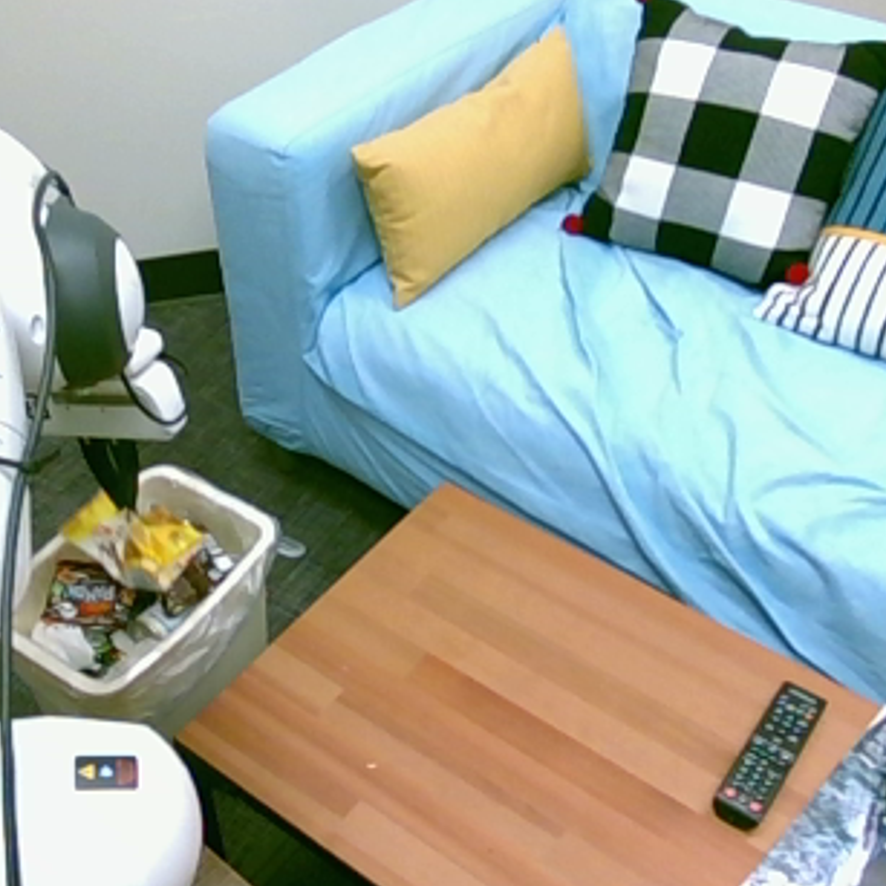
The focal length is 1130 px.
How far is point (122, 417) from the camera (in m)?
1.180
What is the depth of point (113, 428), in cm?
119.4
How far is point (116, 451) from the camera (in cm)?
122.2
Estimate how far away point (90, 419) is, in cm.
120.0
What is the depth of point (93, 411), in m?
1.191
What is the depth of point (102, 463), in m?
1.241
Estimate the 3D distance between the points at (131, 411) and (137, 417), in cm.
0.8
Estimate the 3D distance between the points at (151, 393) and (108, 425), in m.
0.082
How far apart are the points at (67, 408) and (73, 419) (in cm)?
1.4
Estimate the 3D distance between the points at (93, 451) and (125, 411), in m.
0.086
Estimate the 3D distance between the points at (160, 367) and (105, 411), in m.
0.078
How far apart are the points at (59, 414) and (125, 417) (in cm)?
8.6
